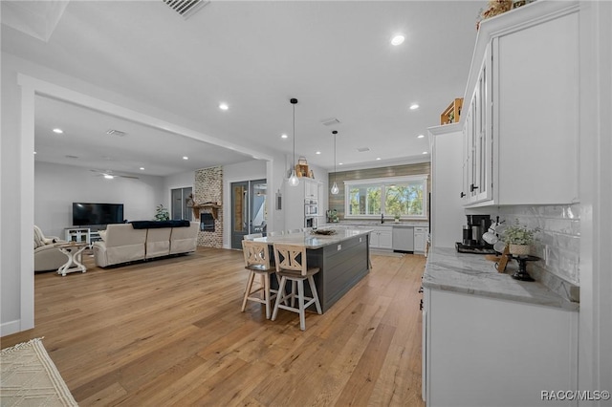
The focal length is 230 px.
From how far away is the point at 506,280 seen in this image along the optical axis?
1.39 metres

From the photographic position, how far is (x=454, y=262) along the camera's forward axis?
1.89 m

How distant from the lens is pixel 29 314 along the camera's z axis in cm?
243

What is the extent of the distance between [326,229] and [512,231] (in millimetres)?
2979

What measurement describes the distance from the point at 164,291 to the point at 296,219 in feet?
11.7

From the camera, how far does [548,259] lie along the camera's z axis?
1.35m

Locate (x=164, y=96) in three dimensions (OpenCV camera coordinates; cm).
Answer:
(-193, -148, 321)

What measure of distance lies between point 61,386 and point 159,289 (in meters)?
2.12

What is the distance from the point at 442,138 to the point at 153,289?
467cm

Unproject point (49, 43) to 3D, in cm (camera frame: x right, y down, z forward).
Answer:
(-246, -153, 224)

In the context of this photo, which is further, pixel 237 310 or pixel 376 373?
pixel 237 310

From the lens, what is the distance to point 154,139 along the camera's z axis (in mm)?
5152

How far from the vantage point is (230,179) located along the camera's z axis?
25.2 feet

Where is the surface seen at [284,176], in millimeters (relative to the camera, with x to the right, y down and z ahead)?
(-580, -735, 6309)

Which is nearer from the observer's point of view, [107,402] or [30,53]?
[107,402]

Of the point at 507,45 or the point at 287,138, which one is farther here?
the point at 287,138

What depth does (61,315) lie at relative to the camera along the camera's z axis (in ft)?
9.11

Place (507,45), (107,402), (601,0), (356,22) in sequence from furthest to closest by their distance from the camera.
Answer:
(356,22)
(107,402)
(507,45)
(601,0)

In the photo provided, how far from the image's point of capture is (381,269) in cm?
488

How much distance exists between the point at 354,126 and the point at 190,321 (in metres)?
3.94

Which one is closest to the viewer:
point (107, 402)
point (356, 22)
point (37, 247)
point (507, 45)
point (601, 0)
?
point (601, 0)

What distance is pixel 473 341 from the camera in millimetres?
1229

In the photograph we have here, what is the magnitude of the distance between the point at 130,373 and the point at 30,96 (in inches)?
116
